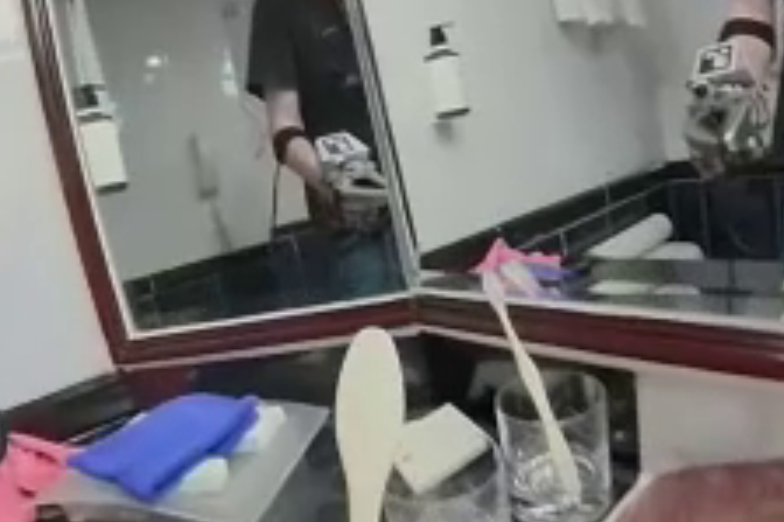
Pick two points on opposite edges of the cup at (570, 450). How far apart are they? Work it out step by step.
Physical size ≈ 7.2 cm
Opposite edges: (503, 454), (608, 449)
Size in pixels = √((608 − 503)² + (454 − 449)²) = 105 px
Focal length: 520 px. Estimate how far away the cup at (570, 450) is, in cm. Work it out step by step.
Depth = focal length × physical size / size in pixels = 520 × 7.2 / 105 = 35.7 cm
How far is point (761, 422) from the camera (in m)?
0.281
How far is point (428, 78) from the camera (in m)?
0.910
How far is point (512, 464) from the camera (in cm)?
35.7
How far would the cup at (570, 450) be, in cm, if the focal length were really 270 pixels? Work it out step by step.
Depth = focal length × physical size / size in pixels = 270 × 7.2 / 105 = 18.5 cm
